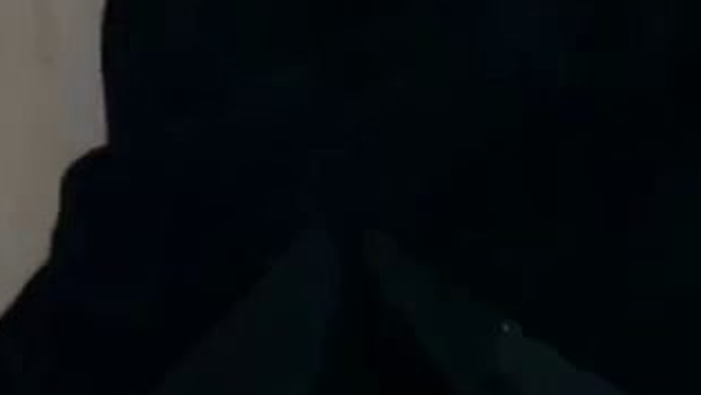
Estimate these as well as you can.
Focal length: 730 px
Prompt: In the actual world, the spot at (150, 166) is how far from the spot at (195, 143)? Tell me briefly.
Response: The spot at (195, 143) lies at a distance from the spot at (150, 166) of about 14 millimetres.

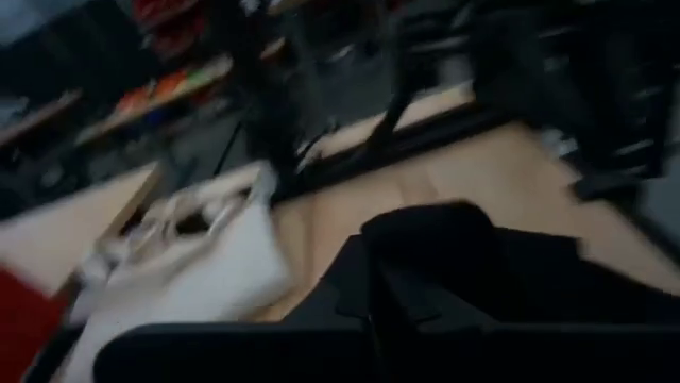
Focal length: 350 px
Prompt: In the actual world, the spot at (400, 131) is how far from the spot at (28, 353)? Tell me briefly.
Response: The spot at (28, 353) lies at a distance from the spot at (400, 131) of about 600 millimetres.

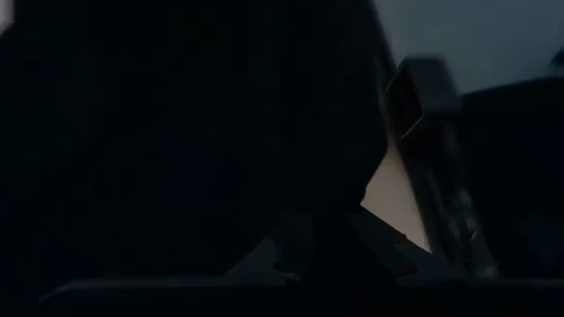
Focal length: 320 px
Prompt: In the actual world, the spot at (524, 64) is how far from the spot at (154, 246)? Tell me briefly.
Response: The spot at (154, 246) lies at a distance from the spot at (524, 64) of about 320 millimetres.

